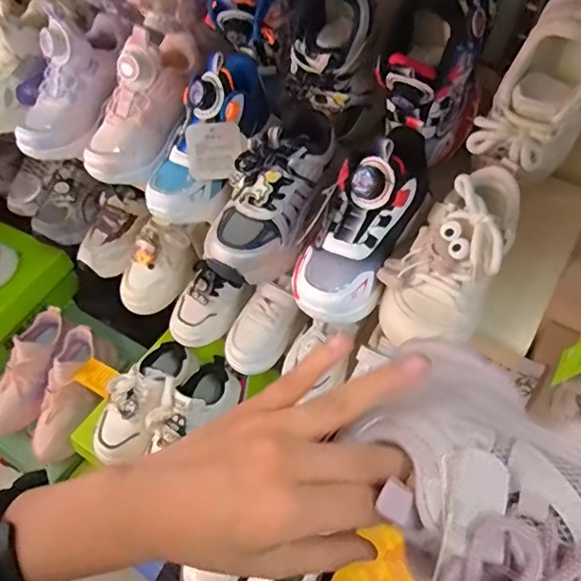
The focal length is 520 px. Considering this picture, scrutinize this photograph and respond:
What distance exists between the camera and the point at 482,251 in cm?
40.2

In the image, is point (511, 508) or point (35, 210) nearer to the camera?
point (511, 508)

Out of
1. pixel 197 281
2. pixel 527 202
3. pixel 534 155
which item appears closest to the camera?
pixel 534 155

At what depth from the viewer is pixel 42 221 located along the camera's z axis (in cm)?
80.3

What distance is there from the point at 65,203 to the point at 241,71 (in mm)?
405

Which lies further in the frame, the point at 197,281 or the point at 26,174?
the point at 26,174

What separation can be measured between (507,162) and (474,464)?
318 mm

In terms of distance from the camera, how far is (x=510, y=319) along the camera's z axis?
0.448 m

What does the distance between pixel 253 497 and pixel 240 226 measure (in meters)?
0.302

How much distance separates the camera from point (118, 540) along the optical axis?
0.769 feet

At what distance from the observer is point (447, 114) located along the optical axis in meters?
0.467

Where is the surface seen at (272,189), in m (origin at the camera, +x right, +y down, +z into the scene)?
(-0.015, -0.088, 0.453)

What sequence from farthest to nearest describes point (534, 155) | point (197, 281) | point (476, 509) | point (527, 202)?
point (197, 281) > point (527, 202) > point (534, 155) > point (476, 509)

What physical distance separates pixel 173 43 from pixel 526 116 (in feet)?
1.259

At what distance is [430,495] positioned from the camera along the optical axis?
0.208 metres

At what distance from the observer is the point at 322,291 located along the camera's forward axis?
0.445m

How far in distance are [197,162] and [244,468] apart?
1.131ft

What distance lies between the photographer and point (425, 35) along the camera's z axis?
43.3 centimetres

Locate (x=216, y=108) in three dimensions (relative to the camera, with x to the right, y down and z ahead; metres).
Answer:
(-0.071, -0.174, 0.500)

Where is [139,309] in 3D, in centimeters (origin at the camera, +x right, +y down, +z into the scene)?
(-21.6, 2.8, 74.8)

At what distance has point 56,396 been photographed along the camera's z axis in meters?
0.766

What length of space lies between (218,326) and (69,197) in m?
0.321

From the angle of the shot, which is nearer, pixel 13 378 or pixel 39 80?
pixel 39 80
